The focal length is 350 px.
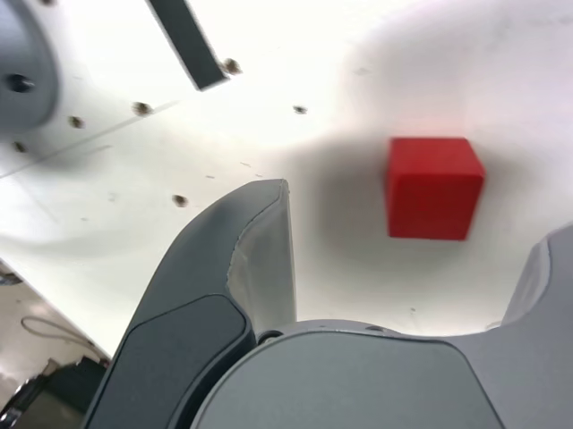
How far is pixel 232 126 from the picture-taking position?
8.12 inches

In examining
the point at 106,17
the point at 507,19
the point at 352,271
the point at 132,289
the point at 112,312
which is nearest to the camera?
the point at 507,19

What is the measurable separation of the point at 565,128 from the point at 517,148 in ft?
0.072

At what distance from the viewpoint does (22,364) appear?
72.11 inches

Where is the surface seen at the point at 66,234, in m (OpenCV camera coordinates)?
(-0.185, 0.017, 0.295)

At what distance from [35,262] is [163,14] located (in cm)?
27.2

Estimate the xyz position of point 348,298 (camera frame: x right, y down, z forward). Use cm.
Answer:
(5.2, 6.7, 27.8)

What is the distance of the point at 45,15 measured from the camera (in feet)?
0.612

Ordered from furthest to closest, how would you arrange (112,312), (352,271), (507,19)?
(112,312), (352,271), (507,19)

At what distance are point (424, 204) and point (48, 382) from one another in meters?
1.747

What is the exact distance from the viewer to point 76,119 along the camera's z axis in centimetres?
22.3

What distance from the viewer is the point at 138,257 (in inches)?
11.65

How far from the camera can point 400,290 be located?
26.3 cm

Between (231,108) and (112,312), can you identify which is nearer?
(231,108)

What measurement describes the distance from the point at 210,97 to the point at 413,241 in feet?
0.516

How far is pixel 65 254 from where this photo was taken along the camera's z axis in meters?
0.312

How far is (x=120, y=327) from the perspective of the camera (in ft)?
1.223

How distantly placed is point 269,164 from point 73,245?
7.91 inches

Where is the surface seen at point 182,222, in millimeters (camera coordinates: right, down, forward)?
(-76, 5, 261)

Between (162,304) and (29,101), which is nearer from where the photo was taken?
(162,304)

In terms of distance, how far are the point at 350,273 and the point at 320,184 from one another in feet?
0.261

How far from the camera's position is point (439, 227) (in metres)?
0.175

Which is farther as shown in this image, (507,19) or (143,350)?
(507,19)
